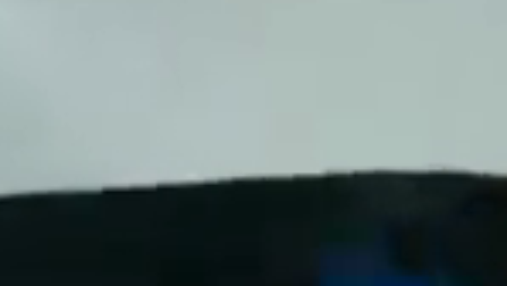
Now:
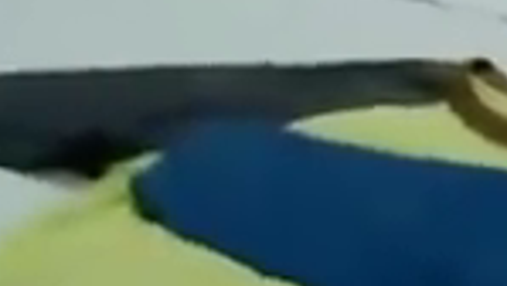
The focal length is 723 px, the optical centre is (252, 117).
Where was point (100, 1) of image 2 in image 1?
[220, 17]
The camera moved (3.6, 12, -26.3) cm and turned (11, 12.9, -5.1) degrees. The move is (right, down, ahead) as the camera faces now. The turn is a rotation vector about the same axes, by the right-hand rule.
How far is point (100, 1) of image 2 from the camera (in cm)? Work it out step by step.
Match in image 1: (220, 17)
Lens distortion: small
Without the rotation = (220, 17) rotated by (-11, -12.9, 5.1) degrees = (56, 146)
Shift in y = 146 - 1 = 145 px
Pixels from centre = 146 - 117 = 29 px
Depth = (focal length · move down - pixels from centre · move ahead) / shift = (723 · 12 - 29 · (-26.3)) / 145 = (8676 - (-762.7)) / 145 = 9438.7 / 145 = 65.1 cm
